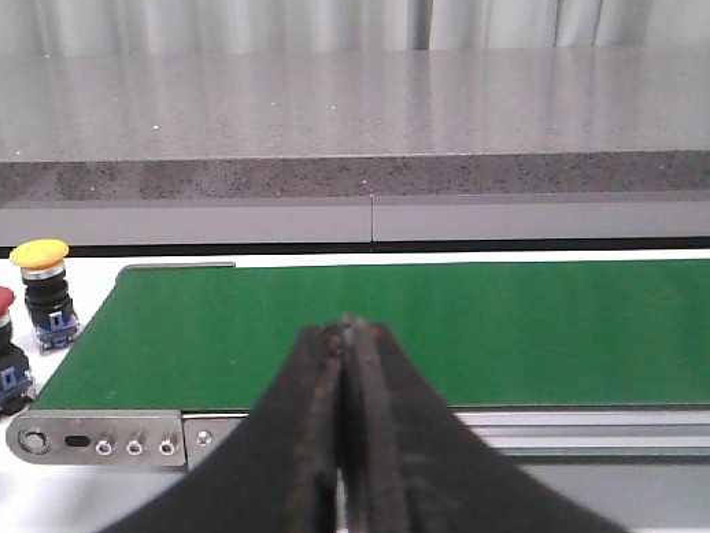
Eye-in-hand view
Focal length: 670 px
[request] Can you see whether the spot at pixel <113, 532> or the spot at pixel <52, 187> is farther from the camera?
[reply] The spot at pixel <52, 187>.
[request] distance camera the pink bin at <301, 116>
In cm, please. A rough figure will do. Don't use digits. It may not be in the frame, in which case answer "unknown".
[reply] unknown
[request] Where in the image can you see the green belt? It may not be in the frame, in which case answer "unknown".
[reply] <447, 329>
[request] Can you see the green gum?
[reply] No.
[request] Range to the spot at pixel <606, 163> (cm)? A rough figure will do. Don't use digits.
[reply] Fifty-eight centimetres.
